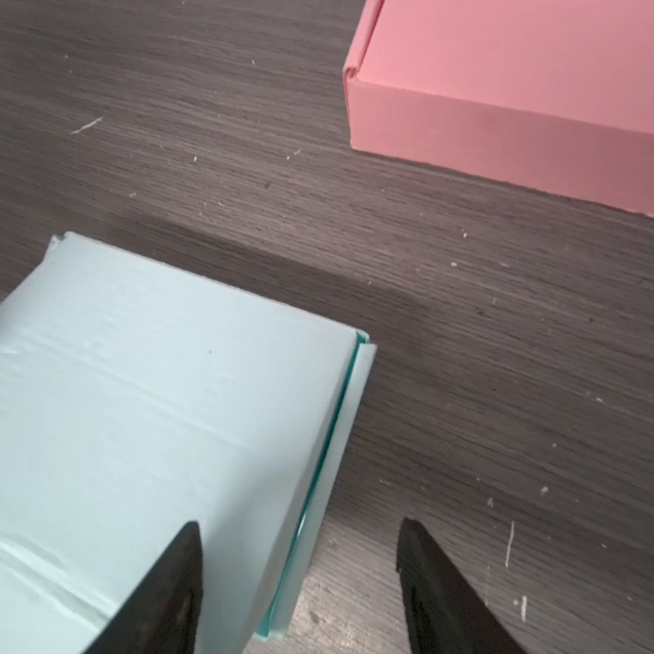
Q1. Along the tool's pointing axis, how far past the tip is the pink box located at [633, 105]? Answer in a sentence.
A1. The remaining forward travel before the fingers are even with the pink box located at [633, 105] is 8.6 cm.

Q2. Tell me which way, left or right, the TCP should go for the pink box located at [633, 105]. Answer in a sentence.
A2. To bring the tool in line with the pink box located at [633, 105], nudge it right.

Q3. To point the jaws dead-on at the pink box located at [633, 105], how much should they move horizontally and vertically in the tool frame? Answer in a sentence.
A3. The sideways and vertical offset from the gripper's axis to the pink box located at [633, 105] is 11.3 cm to the right and 9.6 cm up.

